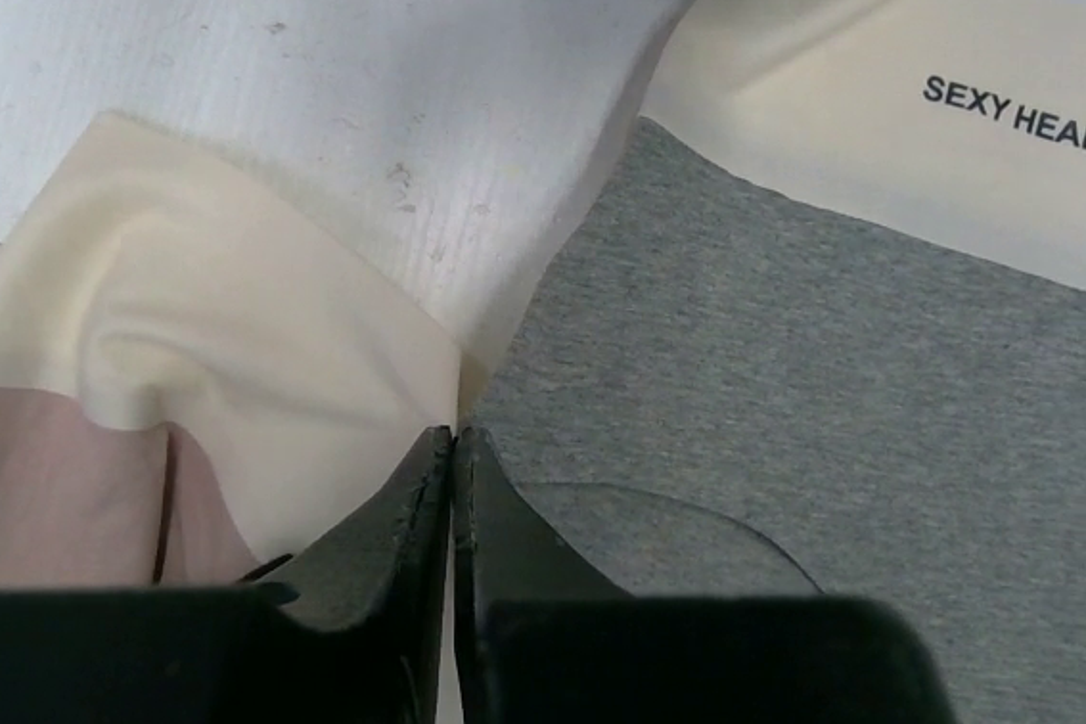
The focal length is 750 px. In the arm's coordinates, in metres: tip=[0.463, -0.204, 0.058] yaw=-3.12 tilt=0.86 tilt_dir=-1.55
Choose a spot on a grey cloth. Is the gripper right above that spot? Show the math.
Grey cloth: pixel (759, 391)
Spot straight below the gripper: (466, 414)
Error right in the image: about 0.076 m
Error up in the image: about 0.005 m
Image right, in the arm's axes = (cos(yaw), sin(yaw)) = (cos(-3.12), sin(-3.12)) = (-1.000, -0.022)
Image up, in the arm's axes = (-sin(yaw), cos(yaw)) = (0.022, -1.000)
Move = error right * image right + error up * image up = 0.076 * (-1.000, -0.022) + 0.005 * (0.022, -1.000) = (-0.076, -0.007) m
Goal = tip + move = (0.463, -0.204) + (-0.076, -0.007) = (0.387, -0.211) m
Distance to move = sqrt((-0.076)^2 + (-0.007)^2) = 0.076 m
Lined up (within 0.02 m)? 0.076 >= 0.02, so no
